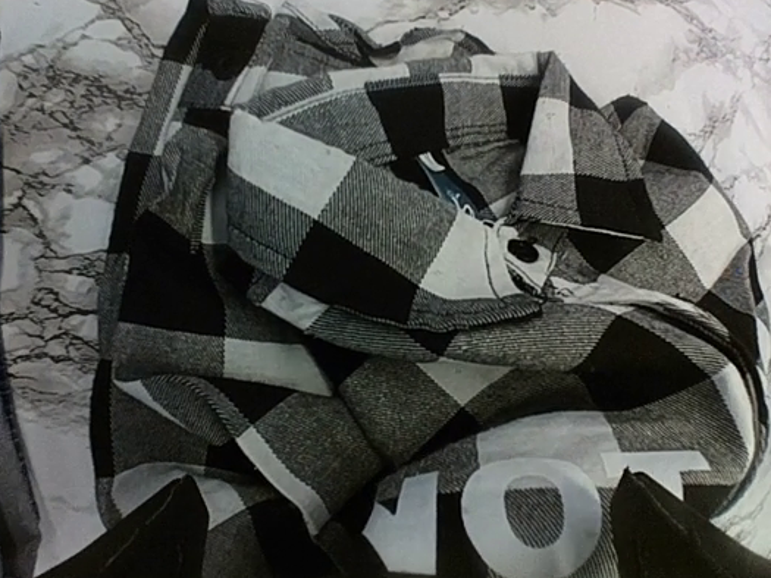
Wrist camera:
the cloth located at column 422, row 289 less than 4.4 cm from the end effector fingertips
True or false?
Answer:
False
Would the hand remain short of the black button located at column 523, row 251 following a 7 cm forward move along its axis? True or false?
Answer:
True
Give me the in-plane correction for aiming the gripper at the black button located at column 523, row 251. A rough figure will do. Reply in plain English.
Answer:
The offset is 4 cm to the right and 1 cm up.
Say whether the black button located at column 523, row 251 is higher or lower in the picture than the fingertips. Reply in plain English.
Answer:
The black button located at column 523, row 251 is higher in the picture.
